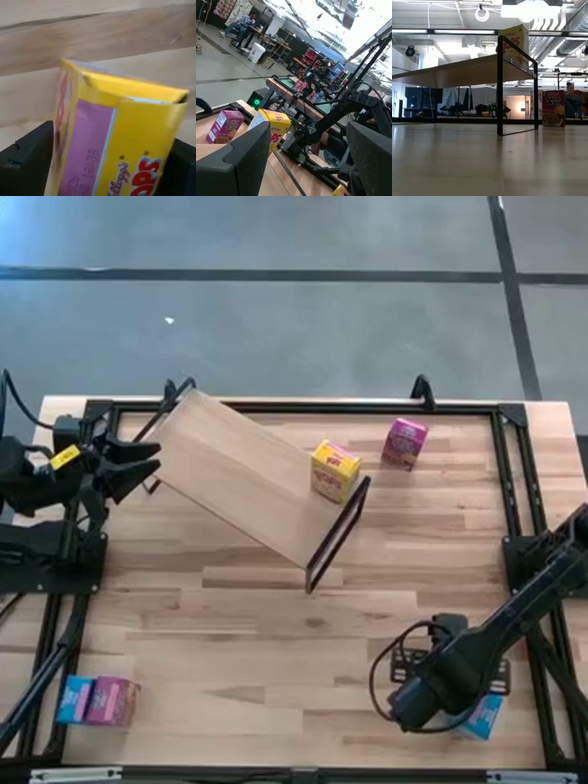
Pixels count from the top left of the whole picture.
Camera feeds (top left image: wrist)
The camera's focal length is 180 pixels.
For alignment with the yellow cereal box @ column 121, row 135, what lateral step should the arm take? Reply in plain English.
It comes to 0.004 m right.

